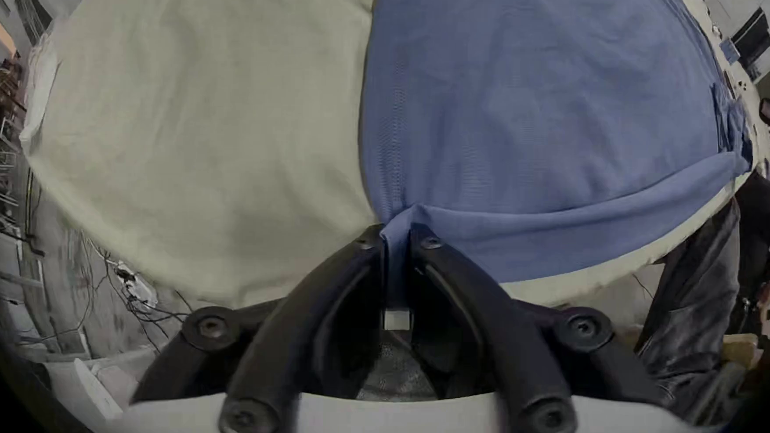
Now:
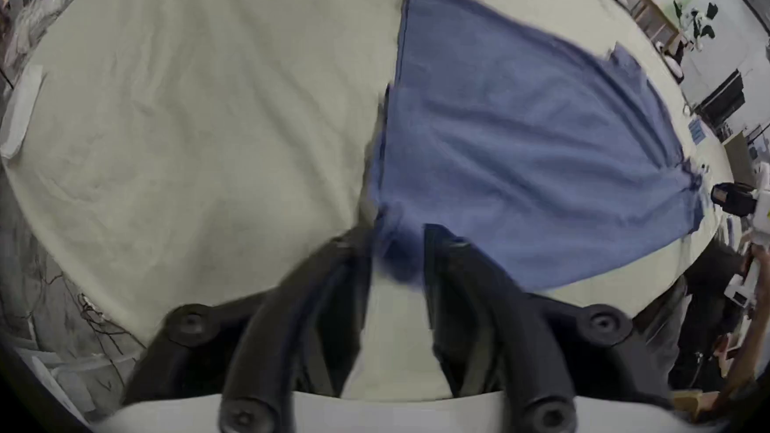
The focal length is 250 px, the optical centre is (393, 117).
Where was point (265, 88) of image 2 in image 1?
out of view
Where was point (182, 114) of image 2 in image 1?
[182, 23]
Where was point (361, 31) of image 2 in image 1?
out of view
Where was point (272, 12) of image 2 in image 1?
out of view
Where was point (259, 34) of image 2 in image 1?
out of view
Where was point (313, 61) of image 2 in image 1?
out of view
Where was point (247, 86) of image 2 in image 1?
out of view
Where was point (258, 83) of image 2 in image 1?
out of view
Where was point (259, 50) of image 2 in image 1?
out of view
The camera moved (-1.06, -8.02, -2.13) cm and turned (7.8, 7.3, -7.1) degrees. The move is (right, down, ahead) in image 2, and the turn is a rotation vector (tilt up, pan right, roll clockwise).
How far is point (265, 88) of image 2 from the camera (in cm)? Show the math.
Same point in image 1: out of view, so can't triangulate
Estimated depth ≈ 19.2 cm
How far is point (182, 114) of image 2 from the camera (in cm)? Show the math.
Same point in image 1: (182, 23)
Lens distortion: too large to triangulate
Estimated depth ≈ 16.1 cm
